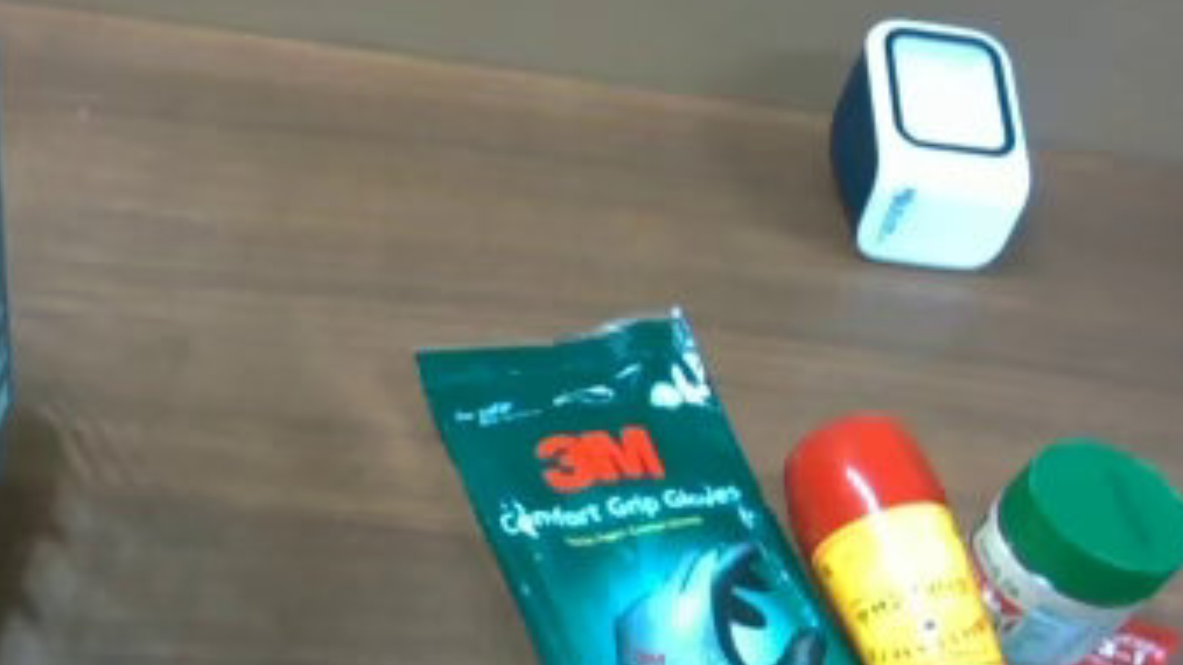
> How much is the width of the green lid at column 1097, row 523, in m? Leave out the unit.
0.065
